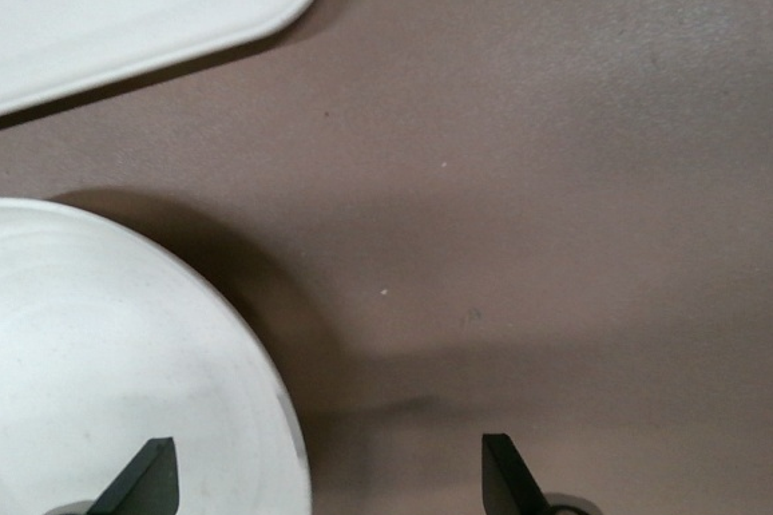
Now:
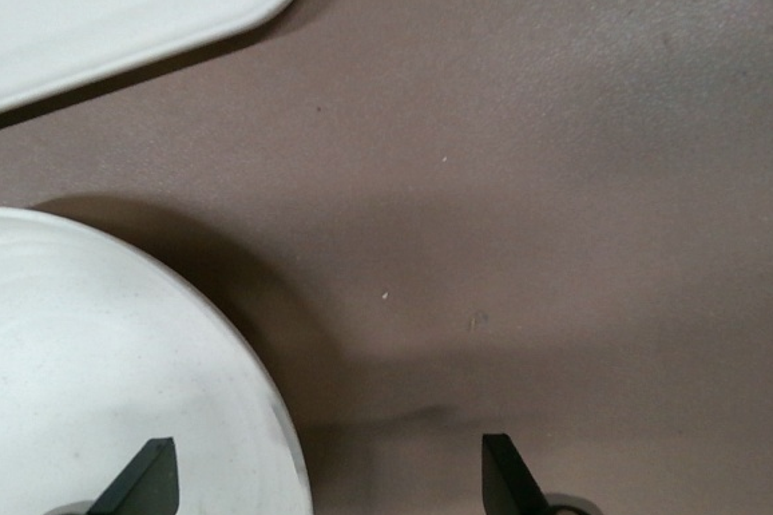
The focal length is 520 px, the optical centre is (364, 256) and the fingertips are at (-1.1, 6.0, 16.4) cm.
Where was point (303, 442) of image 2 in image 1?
[304, 427]
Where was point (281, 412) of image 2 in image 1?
[284, 399]
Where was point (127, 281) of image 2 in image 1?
[140, 271]
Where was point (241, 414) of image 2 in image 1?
[245, 399]
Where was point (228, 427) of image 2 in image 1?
[232, 412]
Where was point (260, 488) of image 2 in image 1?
[261, 471]
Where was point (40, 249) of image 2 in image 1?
[58, 239]
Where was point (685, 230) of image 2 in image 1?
[667, 238]
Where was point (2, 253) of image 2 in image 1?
[20, 242]
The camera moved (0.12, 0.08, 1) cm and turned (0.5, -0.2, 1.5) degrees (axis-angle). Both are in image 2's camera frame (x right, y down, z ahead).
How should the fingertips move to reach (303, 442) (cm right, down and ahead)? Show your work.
In image 1: (304, 427)
Lens distortion: small
With the camera's turn undone = (304, 427) rotated by (-0.5, 0.2, -1.5) degrees = (310, 433)
Parallax in y = 433 - 442 = -9 px, too small to triangulate
Estimated depth ≈ 19.0 cm
Right of the camera = (x - centre x) · depth / focal length = (303 - 364) · 19.0 / 520 = -2.2 cm
Down from the camera = (y - centre y) · depth / focal length = (442 - 256) · 19.0 / 520 = 6.8 cm
From the fingertips = (right, down, depth) - fingertips = (-2.2, 6.8, 19.0) - (-1.1, 6.0, 16.4) = (-1.1, 0.8, 2.6) cm
Would the fingertips close on that exact spot? no
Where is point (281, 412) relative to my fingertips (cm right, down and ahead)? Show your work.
In image 1: (284, 399)
Lens distortion: small
With the camera's turn undone = (284, 399) rotated by (-0.5, 0.2, -1.5) degrees = (289, 406)
Parallax in x = 289 - 281 = 8 px, too small to triangulate
Estimated depth ≈ 15.4 cm
Right of the camera = (x - centre x) · depth / focal length = (281 - 364) · 15.4 / 520 = -2.5 cm
Down from the camera = (y - centre y) · depth / focal length = (412 - 256) · 15.4 / 520 = 4.6 cm
From the fingertips = (right, down, depth) - fingertips = (-2.5, 4.6, 15.4) - (-1.1, 6.0, 16.4) = (-1.4, -1.4, -1.0) cm
Would the fingertips close on that exact spot? maybe
